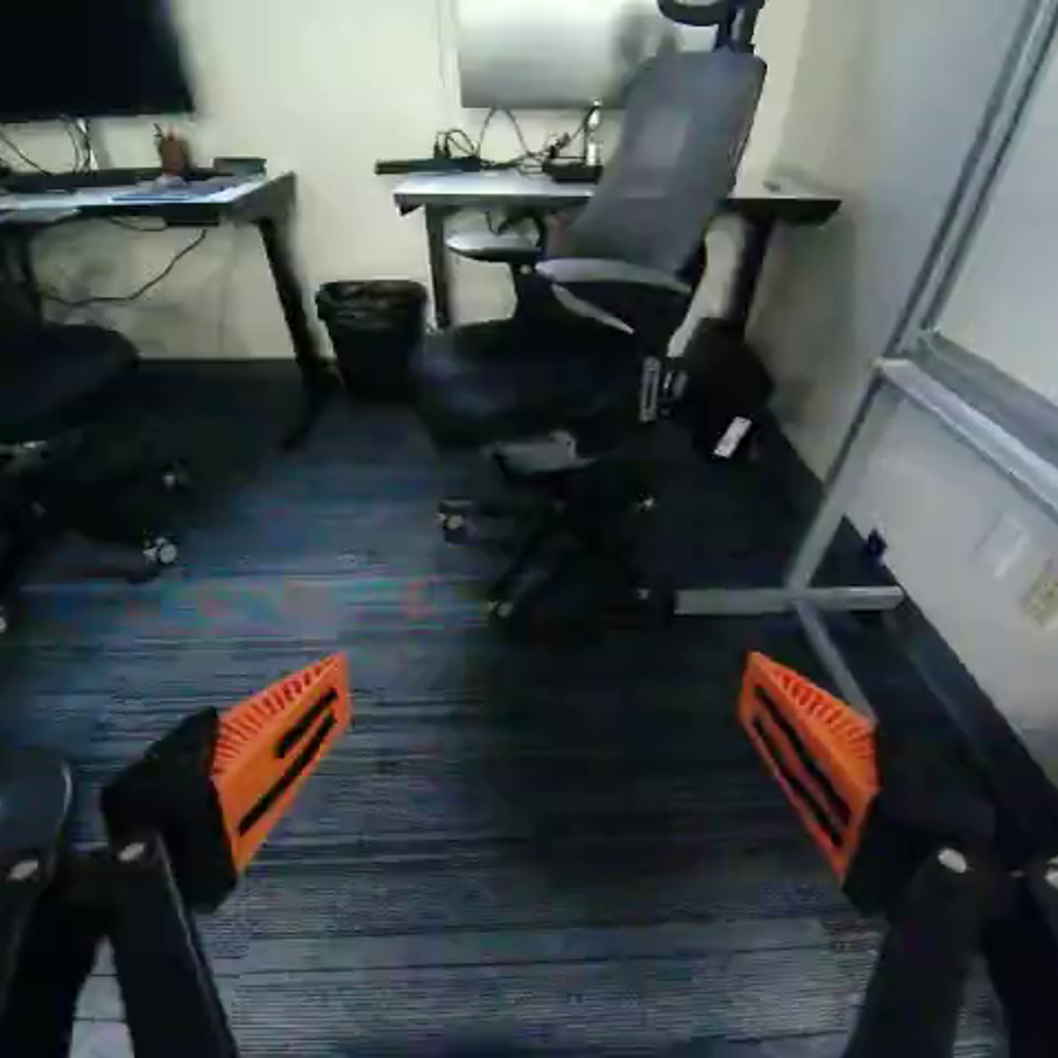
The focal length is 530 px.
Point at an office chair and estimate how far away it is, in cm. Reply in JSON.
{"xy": [655, 166], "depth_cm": 98.1}
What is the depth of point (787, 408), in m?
1.779
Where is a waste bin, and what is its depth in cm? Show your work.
Pixel: (373, 338)
Opposite edges: (371, 281), (371, 397)
Span in the image = 397 - 281 = 116 px
True span: about 41.6 cm
Depth = focal length * true span / span in the image = 530 * 41.6 / 116 = 190.1 cm
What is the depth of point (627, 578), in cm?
136.9
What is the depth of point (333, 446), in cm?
185.2
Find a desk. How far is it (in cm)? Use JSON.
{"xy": [781, 203], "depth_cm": 142.6}
